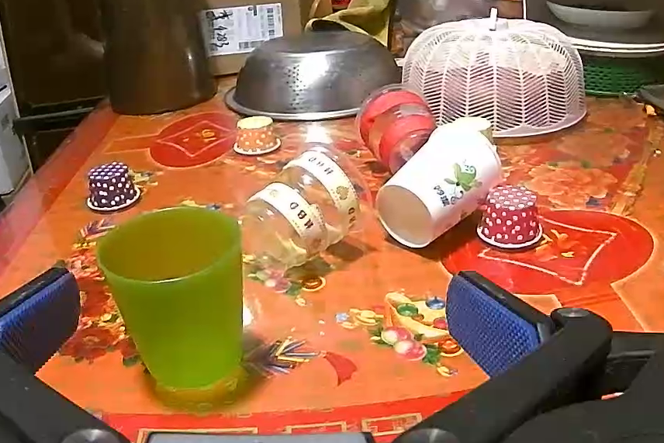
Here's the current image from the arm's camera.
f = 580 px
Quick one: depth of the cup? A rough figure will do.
26 centimeters.
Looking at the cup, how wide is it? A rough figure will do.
6 centimeters.
